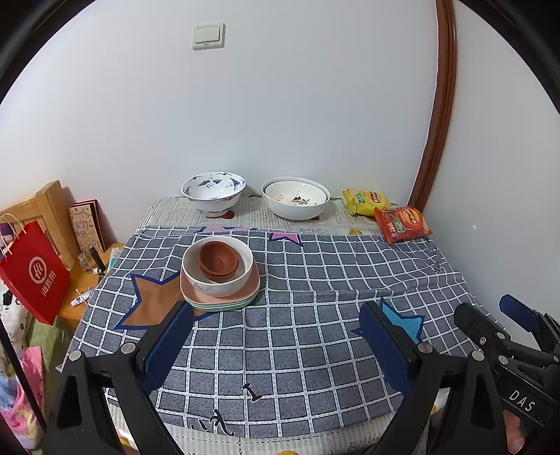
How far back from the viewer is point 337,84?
508 millimetres

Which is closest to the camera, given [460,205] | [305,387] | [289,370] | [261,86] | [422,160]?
[305,387]

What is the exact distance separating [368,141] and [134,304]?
2.622ft

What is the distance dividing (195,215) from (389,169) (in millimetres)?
694

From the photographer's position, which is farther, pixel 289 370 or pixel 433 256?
pixel 433 256

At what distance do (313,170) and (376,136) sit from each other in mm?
261

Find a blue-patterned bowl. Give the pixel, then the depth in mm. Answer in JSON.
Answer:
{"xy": [212, 191], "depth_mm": 640}

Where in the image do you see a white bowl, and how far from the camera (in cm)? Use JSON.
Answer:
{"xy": [217, 288], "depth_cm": 31.9}

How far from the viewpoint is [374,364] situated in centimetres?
28.9

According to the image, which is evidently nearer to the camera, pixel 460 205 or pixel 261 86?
pixel 261 86

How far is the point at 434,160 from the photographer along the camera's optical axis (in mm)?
623

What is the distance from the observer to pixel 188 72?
1.436ft

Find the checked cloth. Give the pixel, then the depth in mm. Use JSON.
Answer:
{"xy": [315, 273], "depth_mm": 450}

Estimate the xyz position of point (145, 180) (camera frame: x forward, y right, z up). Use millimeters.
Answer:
(614, -448, 217)

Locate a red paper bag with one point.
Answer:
(33,277)

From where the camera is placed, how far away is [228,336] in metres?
0.314

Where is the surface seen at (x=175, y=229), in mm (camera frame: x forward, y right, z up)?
(519, -262, 37)

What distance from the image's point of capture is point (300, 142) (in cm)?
62.0

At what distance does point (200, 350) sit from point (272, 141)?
1.917 ft

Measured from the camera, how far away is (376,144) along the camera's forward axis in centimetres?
63.6

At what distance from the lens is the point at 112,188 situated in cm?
60.2
